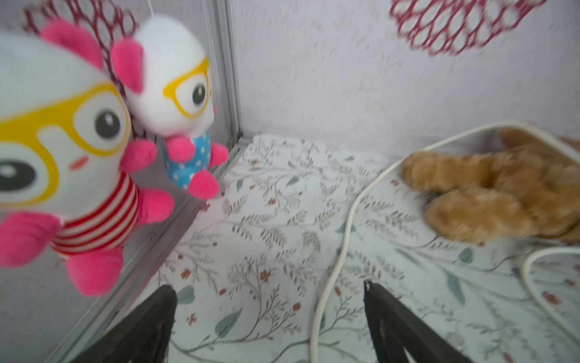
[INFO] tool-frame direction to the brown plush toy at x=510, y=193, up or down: down
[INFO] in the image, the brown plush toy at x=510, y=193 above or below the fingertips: above
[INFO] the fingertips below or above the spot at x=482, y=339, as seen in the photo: above
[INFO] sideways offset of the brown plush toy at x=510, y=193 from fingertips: 0.303 metres to the right
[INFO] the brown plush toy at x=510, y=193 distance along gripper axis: 0.163 metres
